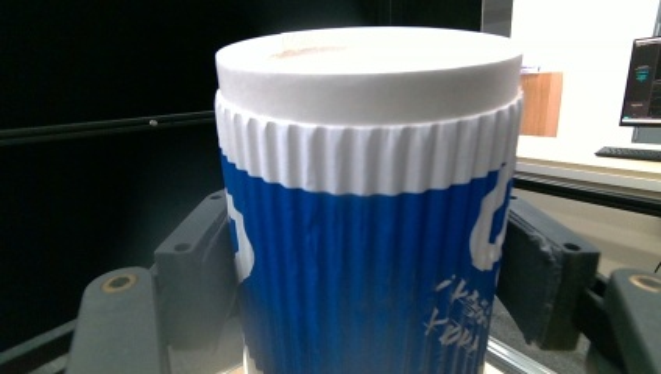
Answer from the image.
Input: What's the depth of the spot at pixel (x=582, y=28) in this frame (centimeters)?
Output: Close to 315.4 centimeters.
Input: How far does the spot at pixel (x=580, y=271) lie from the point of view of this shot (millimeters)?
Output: The depth is 69 millimeters.
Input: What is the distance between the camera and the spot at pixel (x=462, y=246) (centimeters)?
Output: Looks like 6.0 centimeters.
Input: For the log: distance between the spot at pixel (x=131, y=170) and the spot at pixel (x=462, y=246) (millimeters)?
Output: About 1229 millimeters, straight-line.
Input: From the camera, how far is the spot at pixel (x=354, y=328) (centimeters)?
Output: Around 6.2 centimeters.
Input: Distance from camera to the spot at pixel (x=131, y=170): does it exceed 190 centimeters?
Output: no
